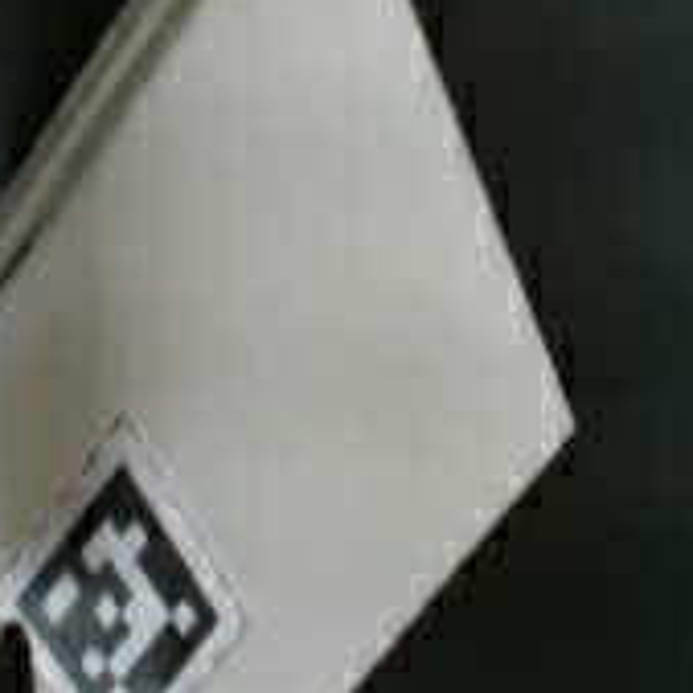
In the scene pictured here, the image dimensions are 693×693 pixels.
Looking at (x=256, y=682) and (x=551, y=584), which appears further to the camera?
(x=551, y=584)

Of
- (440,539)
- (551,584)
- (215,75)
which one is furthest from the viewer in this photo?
(551,584)

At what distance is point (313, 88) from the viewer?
0.255 feet

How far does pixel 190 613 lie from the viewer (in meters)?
0.092

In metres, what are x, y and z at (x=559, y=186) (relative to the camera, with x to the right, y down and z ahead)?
(0.092, -0.039, 0.285)

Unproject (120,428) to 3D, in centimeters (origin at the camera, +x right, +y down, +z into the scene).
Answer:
(-3.0, 0.6, 8.4)

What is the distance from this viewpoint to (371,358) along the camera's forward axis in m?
0.087

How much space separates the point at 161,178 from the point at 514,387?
1.98 inches

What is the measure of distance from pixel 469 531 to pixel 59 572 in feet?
0.190

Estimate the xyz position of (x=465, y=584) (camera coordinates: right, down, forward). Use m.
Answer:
(0.059, 0.066, 0.324)

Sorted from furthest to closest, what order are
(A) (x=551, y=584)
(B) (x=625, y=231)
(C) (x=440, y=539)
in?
(A) (x=551, y=584), (B) (x=625, y=231), (C) (x=440, y=539)

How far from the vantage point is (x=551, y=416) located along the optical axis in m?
0.094

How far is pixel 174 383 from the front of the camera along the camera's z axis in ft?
0.274

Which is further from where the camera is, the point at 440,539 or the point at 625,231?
the point at 625,231

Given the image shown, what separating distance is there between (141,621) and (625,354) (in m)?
0.273

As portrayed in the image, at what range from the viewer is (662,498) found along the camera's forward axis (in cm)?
33.6

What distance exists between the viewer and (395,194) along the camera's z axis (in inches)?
3.25

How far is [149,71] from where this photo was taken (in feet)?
0.245

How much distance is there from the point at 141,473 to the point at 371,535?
0.107 ft

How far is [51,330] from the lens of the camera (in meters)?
0.079

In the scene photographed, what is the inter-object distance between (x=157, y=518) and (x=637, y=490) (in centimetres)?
29.9

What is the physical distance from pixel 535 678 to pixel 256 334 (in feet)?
0.991

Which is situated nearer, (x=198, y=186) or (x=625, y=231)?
(x=198, y=186)
